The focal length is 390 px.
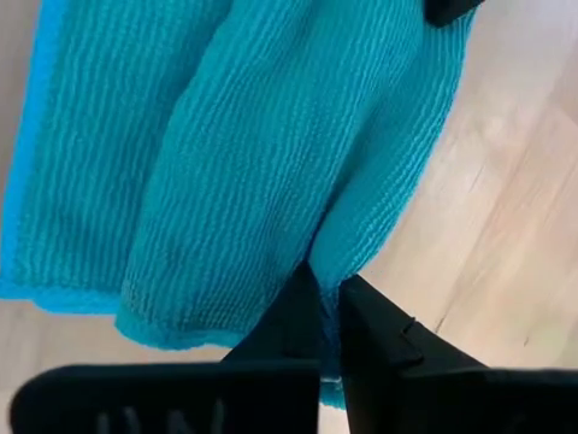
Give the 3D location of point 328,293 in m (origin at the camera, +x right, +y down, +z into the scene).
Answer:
(0.009, 0.017, 0.088)

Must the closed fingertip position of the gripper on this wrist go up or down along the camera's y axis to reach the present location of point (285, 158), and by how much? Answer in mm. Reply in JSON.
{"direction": "up", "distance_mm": 36}

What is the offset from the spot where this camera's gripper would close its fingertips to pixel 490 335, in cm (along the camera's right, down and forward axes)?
(9.7, 4.4, 9.8)

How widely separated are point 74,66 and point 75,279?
5.2cm

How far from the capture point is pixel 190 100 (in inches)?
3.92

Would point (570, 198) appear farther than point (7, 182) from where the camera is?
Yes

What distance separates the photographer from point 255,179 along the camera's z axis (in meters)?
0.104

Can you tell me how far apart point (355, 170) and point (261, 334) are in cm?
6.1

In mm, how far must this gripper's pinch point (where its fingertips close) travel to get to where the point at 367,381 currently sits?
38

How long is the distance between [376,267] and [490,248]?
0.069 m

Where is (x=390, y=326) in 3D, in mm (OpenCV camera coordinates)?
(18, 20, 69)

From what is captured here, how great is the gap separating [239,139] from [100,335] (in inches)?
2.64

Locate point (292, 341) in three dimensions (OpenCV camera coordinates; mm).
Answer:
(0, 20, 64)

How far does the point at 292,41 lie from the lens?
0.345ft

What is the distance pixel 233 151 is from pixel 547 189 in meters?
0.168

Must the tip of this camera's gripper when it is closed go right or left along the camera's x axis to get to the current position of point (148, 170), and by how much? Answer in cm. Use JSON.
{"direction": "left", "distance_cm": 4.9}

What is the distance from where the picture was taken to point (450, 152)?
0.151 m

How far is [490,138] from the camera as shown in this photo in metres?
0.159

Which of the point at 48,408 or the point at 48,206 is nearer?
the point at 48,408

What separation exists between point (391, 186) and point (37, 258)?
0.307ft

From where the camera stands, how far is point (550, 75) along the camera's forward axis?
0.165 m

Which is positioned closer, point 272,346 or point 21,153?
point 272,346

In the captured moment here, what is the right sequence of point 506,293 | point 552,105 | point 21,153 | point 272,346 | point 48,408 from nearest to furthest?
1. point 48,408
2. point 272,346
3. point 21,153
4. point 552,105
5. point 506,293

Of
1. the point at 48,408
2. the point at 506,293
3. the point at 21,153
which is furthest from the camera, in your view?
the point at 506,293

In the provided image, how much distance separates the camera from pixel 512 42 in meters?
0.149

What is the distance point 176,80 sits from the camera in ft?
0.333

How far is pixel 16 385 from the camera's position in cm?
10.3
